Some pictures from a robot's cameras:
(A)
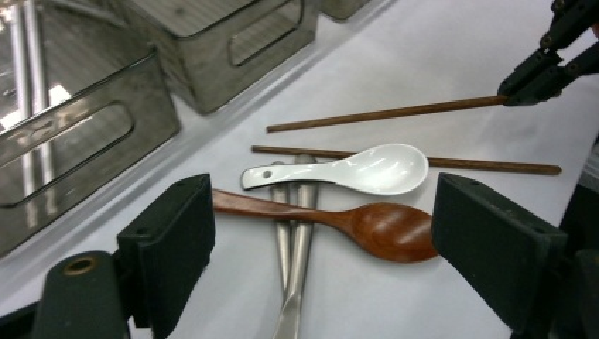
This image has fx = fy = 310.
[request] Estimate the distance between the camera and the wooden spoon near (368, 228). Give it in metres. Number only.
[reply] 0.200
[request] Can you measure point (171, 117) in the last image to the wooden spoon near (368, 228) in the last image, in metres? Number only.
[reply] 0.161
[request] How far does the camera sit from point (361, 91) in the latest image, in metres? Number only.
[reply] 0.284
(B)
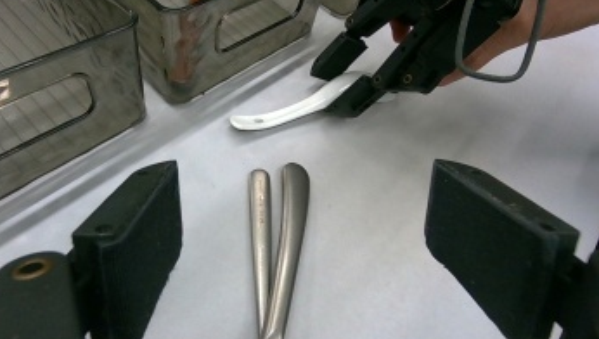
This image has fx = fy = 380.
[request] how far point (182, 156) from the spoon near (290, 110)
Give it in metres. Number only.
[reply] 0.082
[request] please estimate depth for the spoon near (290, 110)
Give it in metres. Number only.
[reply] 0.265
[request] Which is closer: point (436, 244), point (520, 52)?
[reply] point (436, 244)
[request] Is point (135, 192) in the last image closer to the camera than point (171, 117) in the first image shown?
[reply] yes
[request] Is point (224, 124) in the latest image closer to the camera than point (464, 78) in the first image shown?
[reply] yes
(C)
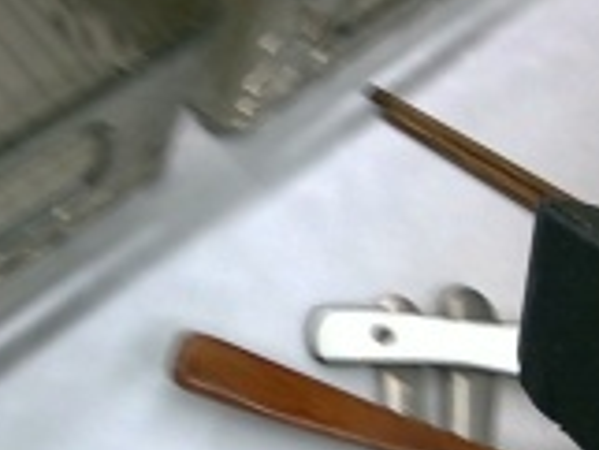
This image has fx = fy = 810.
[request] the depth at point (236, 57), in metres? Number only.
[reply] 0.225
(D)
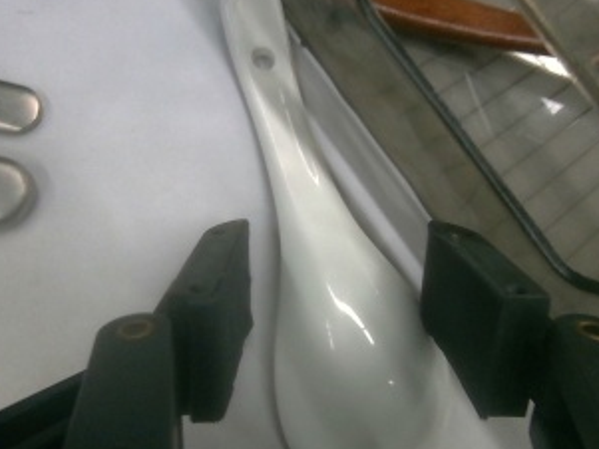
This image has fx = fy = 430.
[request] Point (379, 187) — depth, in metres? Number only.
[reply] 0.123
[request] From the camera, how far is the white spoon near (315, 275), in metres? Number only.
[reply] 0.095
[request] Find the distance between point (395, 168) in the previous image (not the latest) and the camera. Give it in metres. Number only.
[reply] 0.277
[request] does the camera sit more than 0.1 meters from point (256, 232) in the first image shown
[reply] yes
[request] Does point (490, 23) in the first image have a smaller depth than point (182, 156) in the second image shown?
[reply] no
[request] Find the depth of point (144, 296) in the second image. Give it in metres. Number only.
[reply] 0.077
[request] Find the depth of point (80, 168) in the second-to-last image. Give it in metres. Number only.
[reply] 0.196
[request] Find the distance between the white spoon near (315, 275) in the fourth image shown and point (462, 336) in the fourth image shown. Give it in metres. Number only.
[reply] 0.033
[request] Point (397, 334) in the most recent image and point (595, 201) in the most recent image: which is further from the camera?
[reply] point (595, 201) in the most recent image
